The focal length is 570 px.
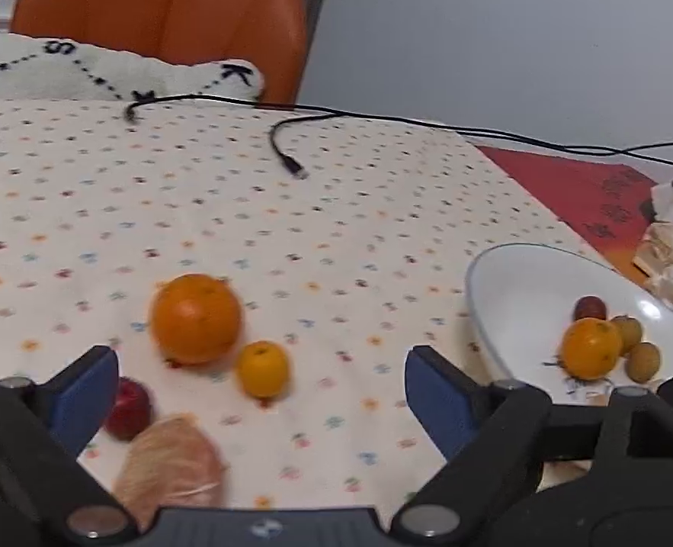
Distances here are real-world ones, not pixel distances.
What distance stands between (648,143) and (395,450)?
2.994ft

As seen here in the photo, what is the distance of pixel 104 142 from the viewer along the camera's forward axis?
0.408 m

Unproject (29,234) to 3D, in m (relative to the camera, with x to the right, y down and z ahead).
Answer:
(-0.174, -0.020, 0.289)

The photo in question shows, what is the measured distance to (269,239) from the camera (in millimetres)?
364

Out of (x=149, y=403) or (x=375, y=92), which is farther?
(x=375, y=92)

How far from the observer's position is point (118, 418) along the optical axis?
205 mm

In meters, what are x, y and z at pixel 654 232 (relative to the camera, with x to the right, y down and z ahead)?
(0.323, -0.034, 0.508)

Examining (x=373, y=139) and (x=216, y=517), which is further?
(x=373, y=139)

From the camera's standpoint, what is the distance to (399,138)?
59.9 cm

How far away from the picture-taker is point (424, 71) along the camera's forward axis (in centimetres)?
139.3

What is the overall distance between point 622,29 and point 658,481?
110.4 centimetres

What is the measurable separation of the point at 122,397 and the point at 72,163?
23.1cm

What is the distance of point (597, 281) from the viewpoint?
389 millimetres

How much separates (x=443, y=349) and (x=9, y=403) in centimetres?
27.0

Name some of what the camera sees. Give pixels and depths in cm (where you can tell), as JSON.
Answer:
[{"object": "peeled citrus segment", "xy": [168, 461], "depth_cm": 18.3}, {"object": "red fruit", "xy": [129, 410]}, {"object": "small orange", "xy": [261, 371], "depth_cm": 24.5}]

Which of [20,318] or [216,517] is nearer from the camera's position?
[216,517]

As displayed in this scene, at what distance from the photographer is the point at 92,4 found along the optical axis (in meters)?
0.779

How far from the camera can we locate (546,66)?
1.085 m
